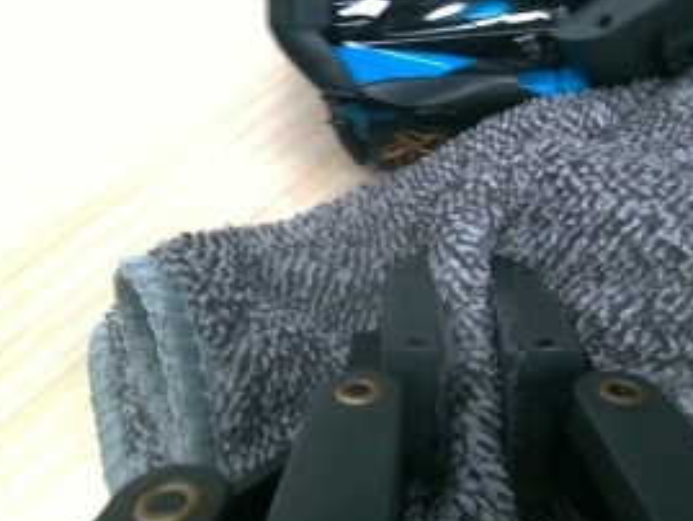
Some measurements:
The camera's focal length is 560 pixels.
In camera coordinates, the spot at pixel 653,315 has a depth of 75 mm.
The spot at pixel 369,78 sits 123 mm from the camera.
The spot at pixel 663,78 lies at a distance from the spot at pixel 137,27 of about 144 mm.
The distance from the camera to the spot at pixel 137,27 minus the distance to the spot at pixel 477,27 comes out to 45 mm.
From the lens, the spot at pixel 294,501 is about 53 mm away.
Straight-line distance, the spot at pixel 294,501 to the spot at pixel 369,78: 95 mm.
